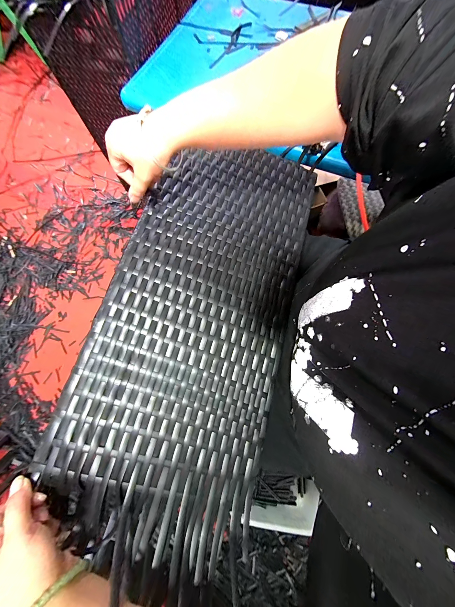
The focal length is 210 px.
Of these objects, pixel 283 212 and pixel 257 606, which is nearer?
pixel 283 212

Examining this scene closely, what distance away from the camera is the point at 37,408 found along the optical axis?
0.82m

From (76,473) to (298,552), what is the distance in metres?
0.85

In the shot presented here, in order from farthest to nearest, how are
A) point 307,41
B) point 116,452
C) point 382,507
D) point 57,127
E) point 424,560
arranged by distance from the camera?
point 57,127
point 116,452
point 307,41
point 382,507
point 424,560

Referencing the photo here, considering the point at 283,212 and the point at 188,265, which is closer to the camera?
the point at 188,265

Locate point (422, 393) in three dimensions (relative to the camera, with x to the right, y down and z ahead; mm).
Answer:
(147, 68, 158)

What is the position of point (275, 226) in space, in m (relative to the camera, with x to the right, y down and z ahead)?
(0.092, -0.147, 0.399)

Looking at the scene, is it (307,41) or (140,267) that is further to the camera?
(140,267)

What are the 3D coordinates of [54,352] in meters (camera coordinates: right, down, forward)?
(-0.743, 0.209, 0.900)

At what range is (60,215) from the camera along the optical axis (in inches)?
43.48

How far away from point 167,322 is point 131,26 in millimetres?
845

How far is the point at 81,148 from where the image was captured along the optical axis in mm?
1268

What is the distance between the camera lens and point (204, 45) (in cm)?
65.7

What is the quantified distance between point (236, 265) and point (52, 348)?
3.209 feet

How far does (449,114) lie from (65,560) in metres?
0.52

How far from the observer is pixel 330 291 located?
229mm

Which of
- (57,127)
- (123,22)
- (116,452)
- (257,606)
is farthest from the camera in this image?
(57,127)

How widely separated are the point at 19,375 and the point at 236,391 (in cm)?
103.8

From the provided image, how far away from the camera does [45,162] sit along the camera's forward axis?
1.24 metres

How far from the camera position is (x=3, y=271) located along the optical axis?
100.5 centimetres

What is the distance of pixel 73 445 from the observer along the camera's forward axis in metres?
0.27

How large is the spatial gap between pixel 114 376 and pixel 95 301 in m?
0.81

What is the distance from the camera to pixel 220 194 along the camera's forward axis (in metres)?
0.39
